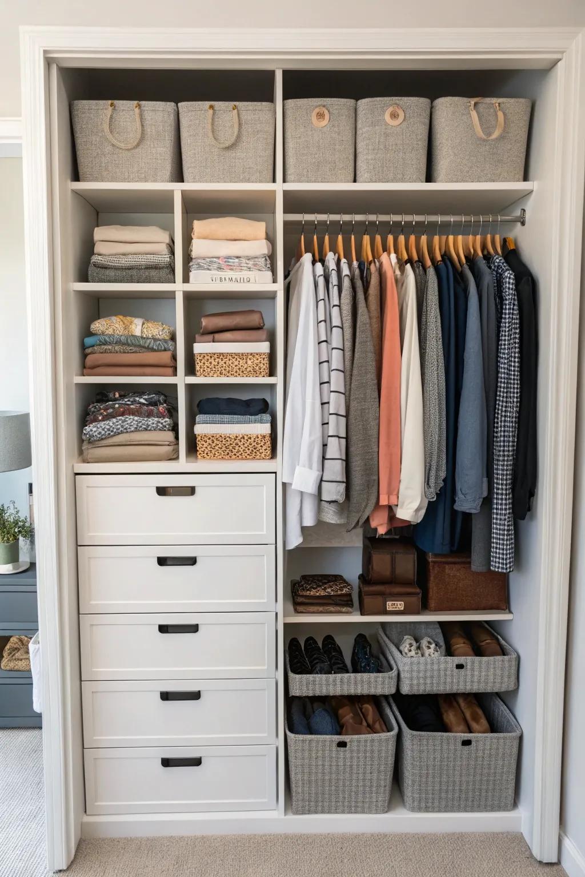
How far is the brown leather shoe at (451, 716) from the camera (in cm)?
215.0
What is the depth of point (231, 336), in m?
2.053
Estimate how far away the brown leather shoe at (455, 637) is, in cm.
222.5
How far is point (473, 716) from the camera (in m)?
2.141
